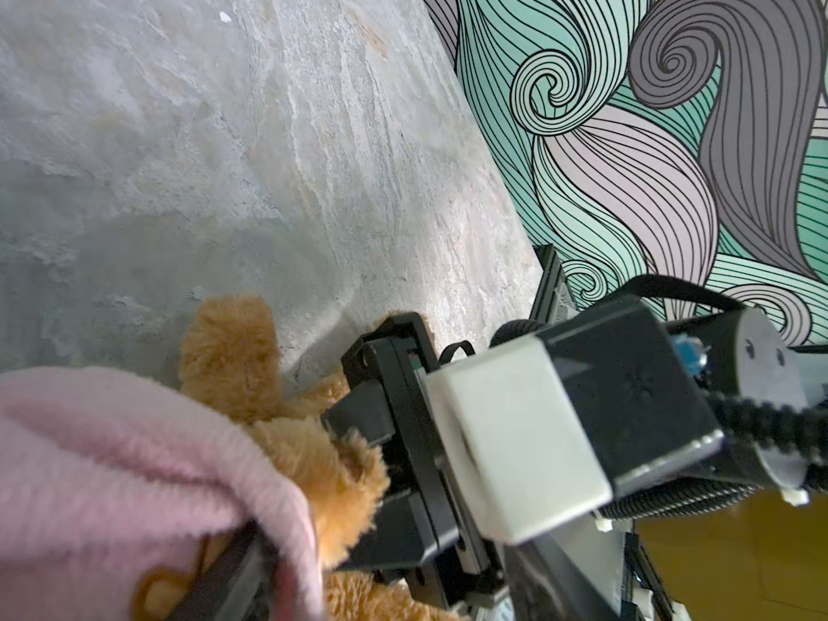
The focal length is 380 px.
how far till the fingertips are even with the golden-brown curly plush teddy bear Approx. 8.3 cm.
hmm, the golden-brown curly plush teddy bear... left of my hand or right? My answer: left.
